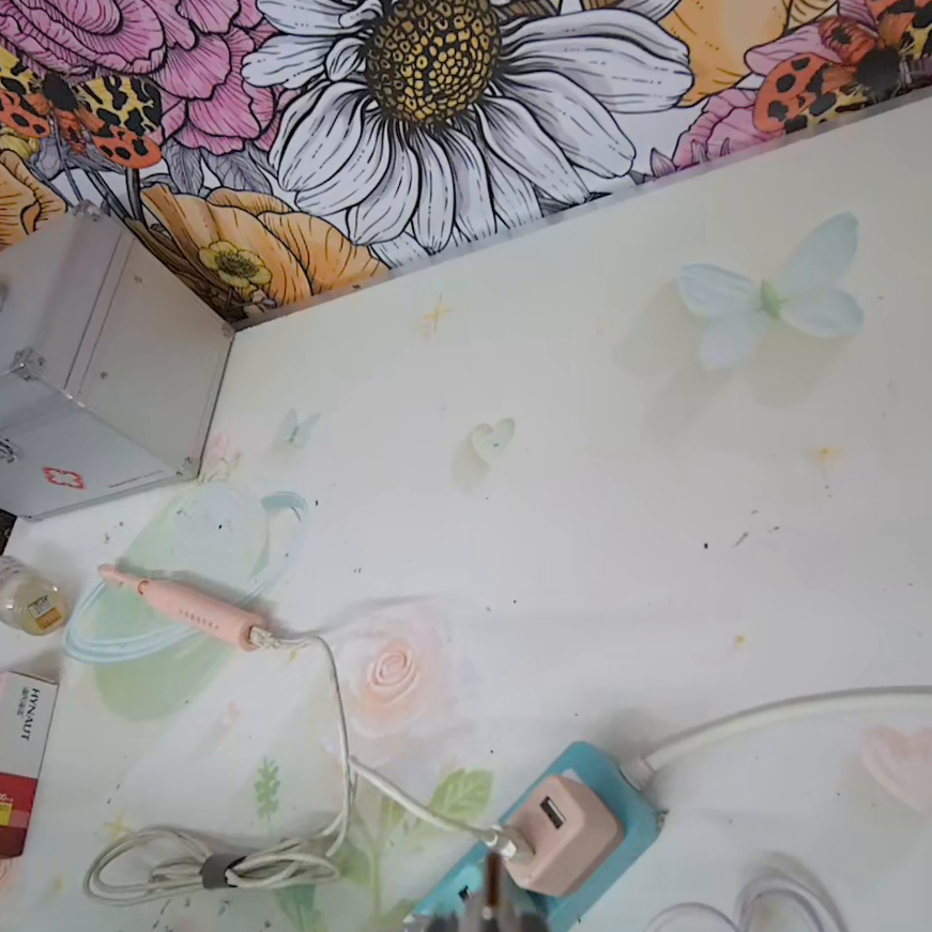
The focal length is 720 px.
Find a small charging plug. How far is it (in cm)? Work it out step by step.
Location: (569, 829)
Edges: (521, 805), (592, 872)
Span in the image = sqrt((592 - 521)**2 + (872 - 805)**2) = 98 px
Actual span ~ 3.9 cm
Depth = focal length * actual span / span in the image = 720 * 3.9 / 98 = 28.7 cm
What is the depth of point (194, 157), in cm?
57.6
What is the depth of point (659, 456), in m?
0.423
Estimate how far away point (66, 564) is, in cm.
68.4
